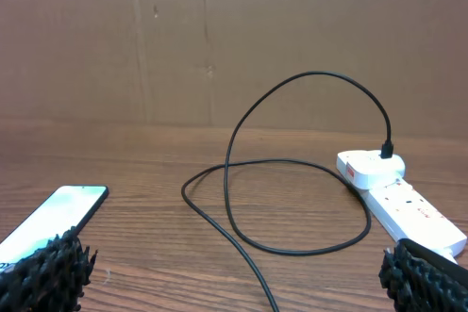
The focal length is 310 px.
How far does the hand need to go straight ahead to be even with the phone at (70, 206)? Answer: 25.3 centimeters
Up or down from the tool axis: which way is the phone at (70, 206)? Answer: Down
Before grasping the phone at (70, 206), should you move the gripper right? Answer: Nope
